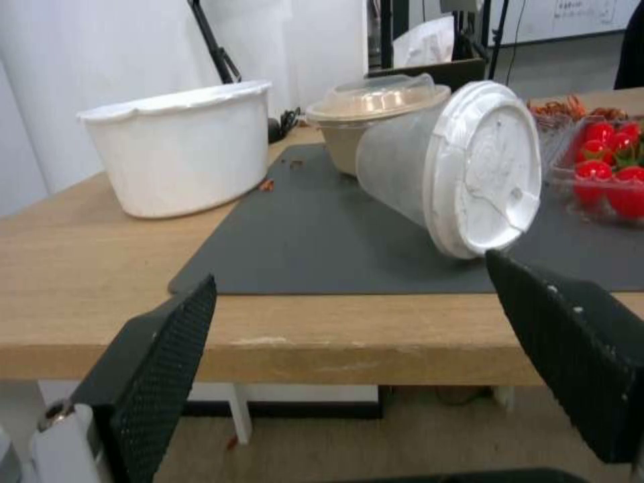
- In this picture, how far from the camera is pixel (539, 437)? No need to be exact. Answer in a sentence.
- Seen from the camera, pixel (539, 437) lies at a depth of 38 in.
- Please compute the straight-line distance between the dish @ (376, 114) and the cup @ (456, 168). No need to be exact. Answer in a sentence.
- distance from the dish @ (376, 114) to the cup @ (456, 168) is roughly 6 in
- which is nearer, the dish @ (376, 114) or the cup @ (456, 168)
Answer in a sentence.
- Between the dish @ (376, 114) and the cup @ (456, 168), the one closer to the camera is the cup.
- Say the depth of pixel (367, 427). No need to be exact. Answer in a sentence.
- From where the picture was taken, pixel (367, 427) is about 42 in away.
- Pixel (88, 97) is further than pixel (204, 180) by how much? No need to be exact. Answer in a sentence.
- The depth of pixel (88, 97) exceeds that of pixel (204, 180) by 18 in.
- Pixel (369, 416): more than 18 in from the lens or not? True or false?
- True.
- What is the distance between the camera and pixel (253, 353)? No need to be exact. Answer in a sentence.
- The camera sees pixel (253, 353) at a depth of 8 in.
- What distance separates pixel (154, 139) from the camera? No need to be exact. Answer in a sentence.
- Relative to the camera, pixel (154, 139) sits at a depth of 13 in.
